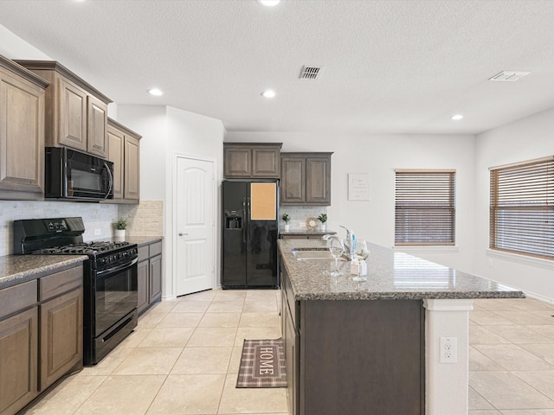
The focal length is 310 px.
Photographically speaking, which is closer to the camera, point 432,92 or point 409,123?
point 432,92

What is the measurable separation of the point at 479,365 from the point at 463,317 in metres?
1.48

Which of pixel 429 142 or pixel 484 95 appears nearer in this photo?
pixel 484 95

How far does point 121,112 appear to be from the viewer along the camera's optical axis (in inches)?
167

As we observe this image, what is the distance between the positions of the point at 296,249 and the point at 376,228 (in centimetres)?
323

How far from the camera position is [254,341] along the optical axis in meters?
2.96

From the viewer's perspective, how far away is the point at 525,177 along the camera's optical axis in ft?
15.2

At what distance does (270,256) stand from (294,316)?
126 inches

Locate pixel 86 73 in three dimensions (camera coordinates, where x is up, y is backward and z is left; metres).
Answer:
(1.39, -3.24, 1.98)

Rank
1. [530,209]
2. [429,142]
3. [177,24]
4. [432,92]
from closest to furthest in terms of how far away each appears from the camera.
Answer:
[177,24] < [432,92] < [530,209] < [429,142]

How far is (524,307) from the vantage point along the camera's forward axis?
4.01m

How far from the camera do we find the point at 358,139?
5.77m

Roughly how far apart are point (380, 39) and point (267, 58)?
976mm

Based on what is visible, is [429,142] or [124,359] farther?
[429,142]

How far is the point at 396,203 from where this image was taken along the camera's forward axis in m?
5.79

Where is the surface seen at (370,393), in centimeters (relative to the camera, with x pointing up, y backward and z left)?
(-89, -149, -45)

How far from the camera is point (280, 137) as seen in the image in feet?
18.6

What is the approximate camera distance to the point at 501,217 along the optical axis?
5145 millimetres

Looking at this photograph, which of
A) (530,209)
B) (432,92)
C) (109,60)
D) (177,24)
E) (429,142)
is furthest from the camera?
(429,142)

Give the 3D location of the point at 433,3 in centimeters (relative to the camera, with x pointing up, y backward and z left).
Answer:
(136, -208, -105)

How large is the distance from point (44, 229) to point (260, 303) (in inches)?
100

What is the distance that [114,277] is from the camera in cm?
275

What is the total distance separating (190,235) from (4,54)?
274 cm
